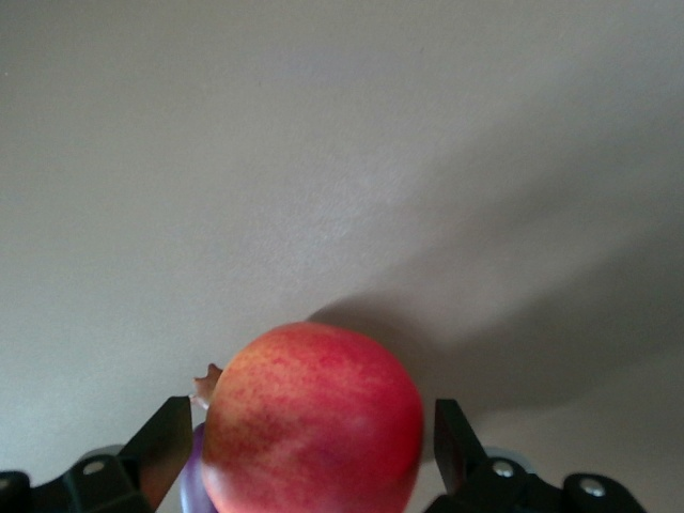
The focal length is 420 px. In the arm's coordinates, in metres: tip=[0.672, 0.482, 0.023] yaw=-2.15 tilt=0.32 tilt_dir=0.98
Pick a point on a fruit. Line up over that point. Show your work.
Fruit: pixel (315, 417)
Where the gripper would land: (317, 408)
Error right in the picture ≈ 0.012 m
Error up in the picture ≈ 0.014 m (measured in the arm's xy plane; from this camera angle, the point appears below the landing spot)
Picture right, in the arm's axes = (cos(yaw), sin(yaw)) = (cos(-2.15), sin(-2.15)) = (-0.547, -0.837)
Picture up, in the arm's axes = (-sin(yaw), cos(yaw)) = (0.837, -0.547)
Move = error right · picture right + error up · picture up = 0.012 · (-0.547, -0.837) + 0.014 · (0.837, -0.547) = (0.005, -0.018) m
New position = tip + move = (0.672, 0.482) + (0.005, -0.018) = (0.677, 0.464) m
Length of the move = √(0.005² + (-0.018)²) = 0.019 m
Already lined up (within 0.02 m)? 0.019 < 0.02, so yes
